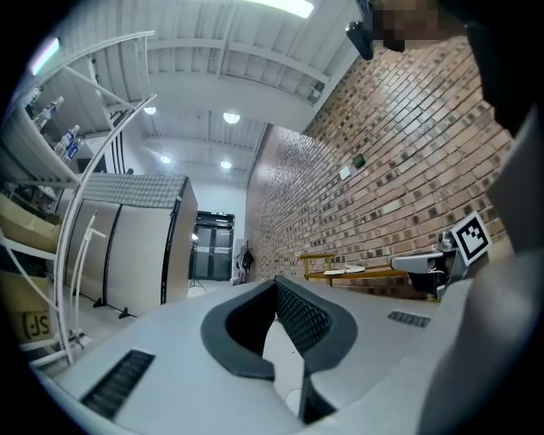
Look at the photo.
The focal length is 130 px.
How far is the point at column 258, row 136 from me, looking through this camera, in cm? Roughly 471.4 centimetres.
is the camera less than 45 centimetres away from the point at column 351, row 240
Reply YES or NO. NO.
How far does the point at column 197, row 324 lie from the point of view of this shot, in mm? Roughly 46 millimetres from the viewpoint.
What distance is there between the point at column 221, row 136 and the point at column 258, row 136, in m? It comes to 1.669 metres.
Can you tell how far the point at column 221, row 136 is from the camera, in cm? Maybe 481.5 centimetres.
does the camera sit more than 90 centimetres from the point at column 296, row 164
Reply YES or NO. YES.
